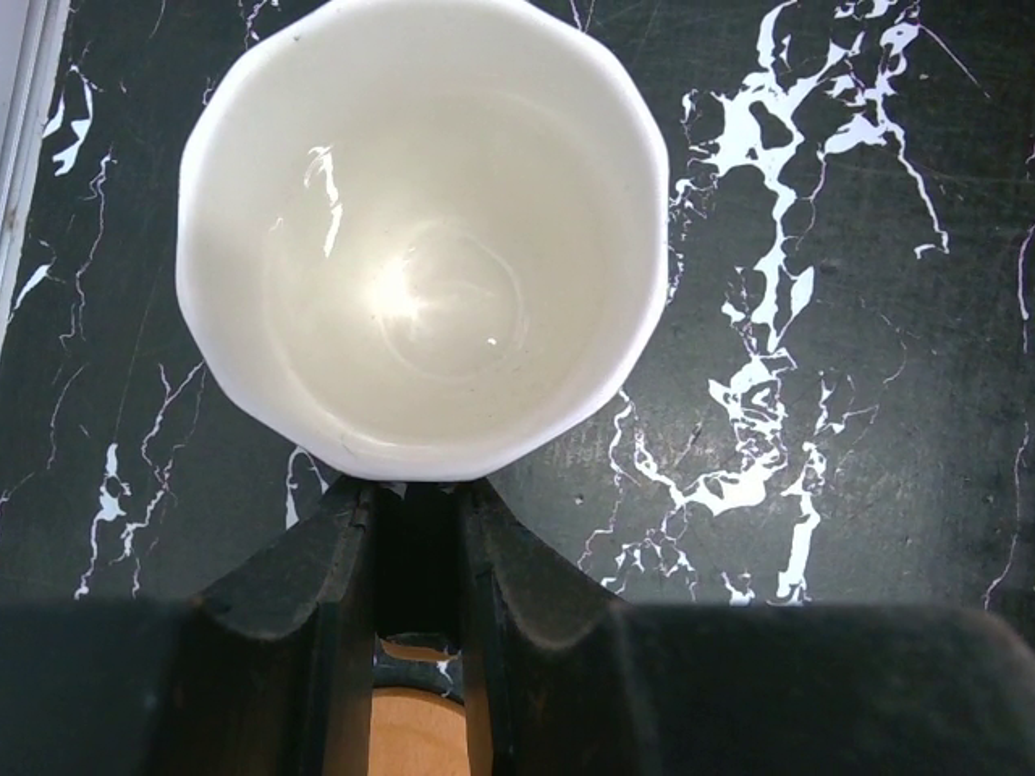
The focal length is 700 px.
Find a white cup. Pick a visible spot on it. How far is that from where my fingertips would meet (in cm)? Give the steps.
Where the fingertips would meet: pixel (417, 478), depth ≈ 14.9 cm
White cup: pixel (424, 168), depth ≈ 13.1 cm
Ahead = object depth − fingertip depth = 13.1 − 14.9 = -1.8 cm
Right of the fingertips ≈ 0.2 cm
Down from the fingertips ≈ -6.0 cm
Straight-line distance = √(ahead² + right² + down²) = √((-1.8)² + 0.2² + (-6.0)²) = 6.3 cm
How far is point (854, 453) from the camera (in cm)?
22.0
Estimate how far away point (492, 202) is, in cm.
13.3
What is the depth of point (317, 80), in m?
0.115
